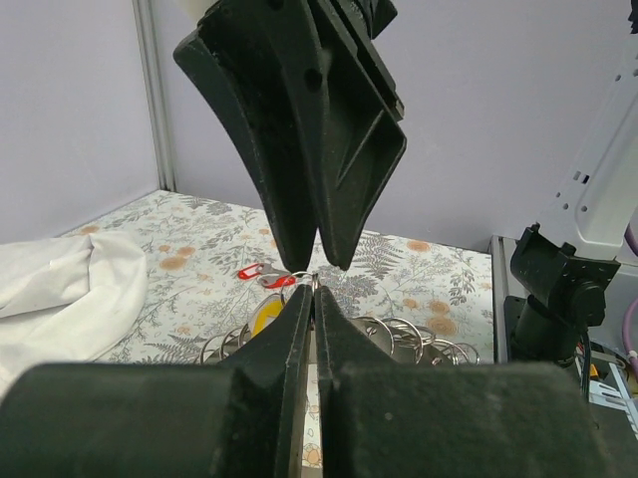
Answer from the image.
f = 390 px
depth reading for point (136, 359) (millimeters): 422
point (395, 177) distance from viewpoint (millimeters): 750
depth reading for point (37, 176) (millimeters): 640
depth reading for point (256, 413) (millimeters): 46
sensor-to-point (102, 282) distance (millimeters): 501
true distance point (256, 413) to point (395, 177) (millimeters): 735
